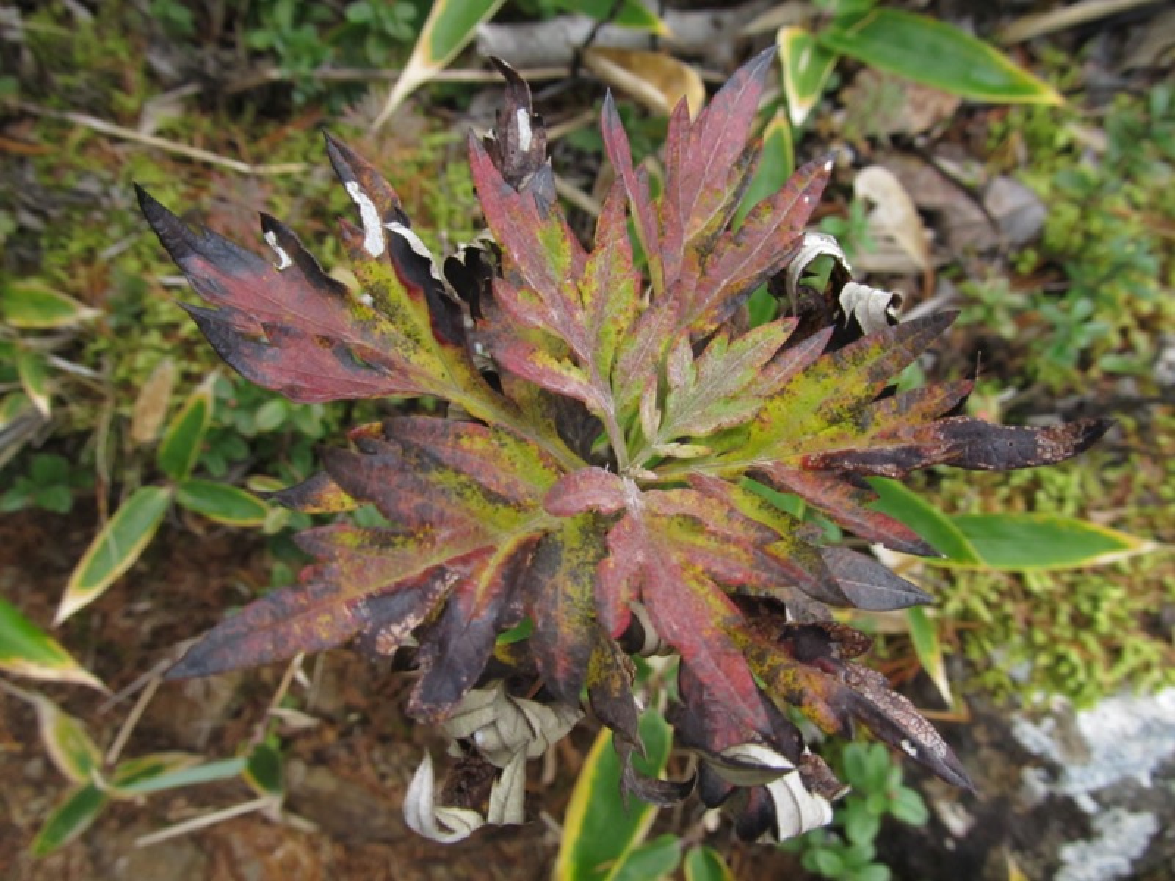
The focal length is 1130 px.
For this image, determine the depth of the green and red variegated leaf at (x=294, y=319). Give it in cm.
26.1

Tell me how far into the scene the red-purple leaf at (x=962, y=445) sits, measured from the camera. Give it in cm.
25.1

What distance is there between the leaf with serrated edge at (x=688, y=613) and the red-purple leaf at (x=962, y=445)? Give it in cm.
7.2

